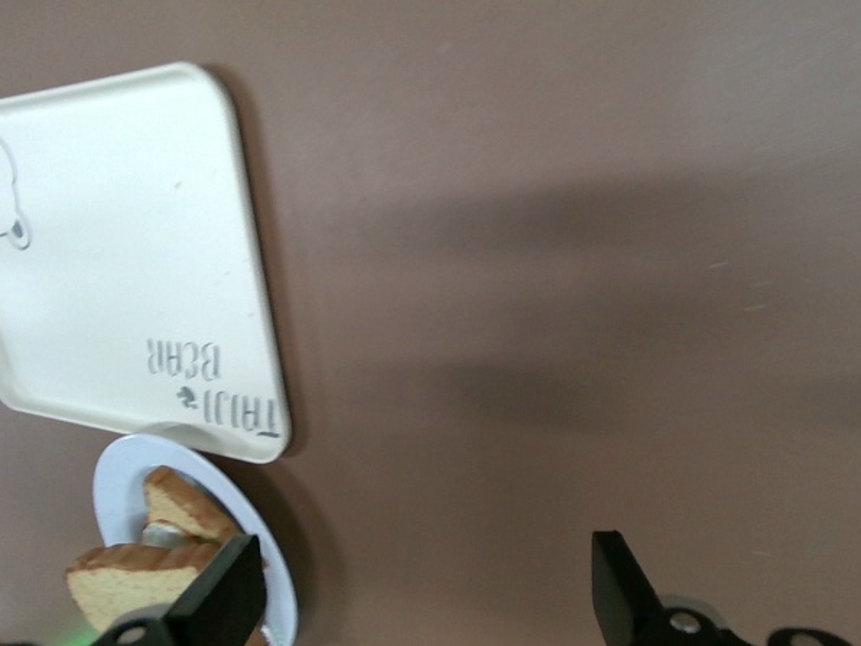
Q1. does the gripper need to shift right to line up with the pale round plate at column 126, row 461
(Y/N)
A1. N

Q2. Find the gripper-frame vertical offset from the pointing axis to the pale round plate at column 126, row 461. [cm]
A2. down 7.3 centimeters

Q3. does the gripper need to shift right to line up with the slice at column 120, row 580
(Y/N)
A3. N

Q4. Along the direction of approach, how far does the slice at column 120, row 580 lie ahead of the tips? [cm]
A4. approximately 22.3 centimeters

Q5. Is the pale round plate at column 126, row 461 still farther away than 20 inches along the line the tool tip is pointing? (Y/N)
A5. N

